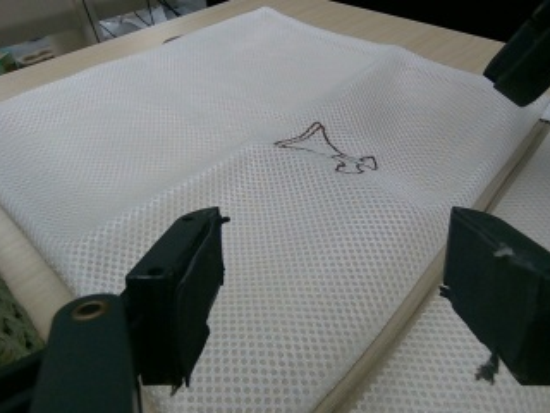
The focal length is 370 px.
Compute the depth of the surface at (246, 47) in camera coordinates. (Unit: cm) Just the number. 45.5
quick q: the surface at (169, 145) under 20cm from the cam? No.
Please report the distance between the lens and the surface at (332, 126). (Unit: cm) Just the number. 31.4
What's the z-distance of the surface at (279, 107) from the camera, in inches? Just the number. 13.7
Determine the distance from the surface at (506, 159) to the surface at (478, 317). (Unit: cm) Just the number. 23.9
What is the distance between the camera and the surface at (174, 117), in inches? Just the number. 13.5
